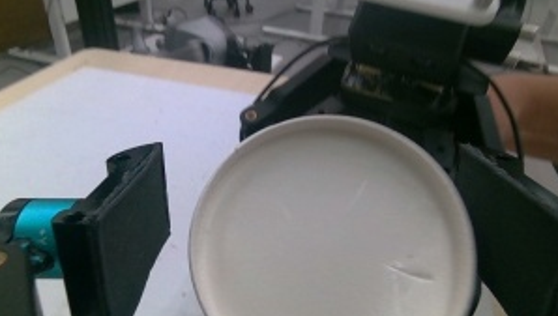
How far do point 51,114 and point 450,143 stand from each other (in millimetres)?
430

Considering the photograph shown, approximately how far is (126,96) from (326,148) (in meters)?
0.445

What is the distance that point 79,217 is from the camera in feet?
0.232

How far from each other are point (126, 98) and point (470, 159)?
46.2cm

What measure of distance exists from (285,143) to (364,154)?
20mm

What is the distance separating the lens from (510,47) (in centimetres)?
14.7

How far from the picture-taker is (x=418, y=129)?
0.173 metres

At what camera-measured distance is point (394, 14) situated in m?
0.145

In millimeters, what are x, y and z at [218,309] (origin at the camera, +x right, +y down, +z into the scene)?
(-14, 34, 91)

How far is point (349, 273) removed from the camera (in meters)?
0.092

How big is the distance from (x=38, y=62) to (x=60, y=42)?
20.3 centimetres

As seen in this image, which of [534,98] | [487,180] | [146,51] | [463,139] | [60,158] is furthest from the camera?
[146,51]

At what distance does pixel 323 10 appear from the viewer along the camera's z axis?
2599mm

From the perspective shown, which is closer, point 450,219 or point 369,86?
point 450,219

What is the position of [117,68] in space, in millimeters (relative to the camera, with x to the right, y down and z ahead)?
(-237, -131, 590)

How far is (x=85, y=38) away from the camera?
1286mm

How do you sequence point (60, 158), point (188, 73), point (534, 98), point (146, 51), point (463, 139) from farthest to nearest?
point (146, 51) > point (188, 73) > point (60, 158) > point (534, 98) > point (463, 139)

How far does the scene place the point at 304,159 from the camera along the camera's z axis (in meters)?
0.103

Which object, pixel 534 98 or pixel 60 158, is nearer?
pixel 534 98

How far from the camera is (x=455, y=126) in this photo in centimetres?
17.7

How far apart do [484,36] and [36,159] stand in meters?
0.382

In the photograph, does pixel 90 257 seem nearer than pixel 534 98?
Yes

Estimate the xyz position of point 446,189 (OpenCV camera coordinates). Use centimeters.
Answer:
(3.8, 0.7, 9.3)
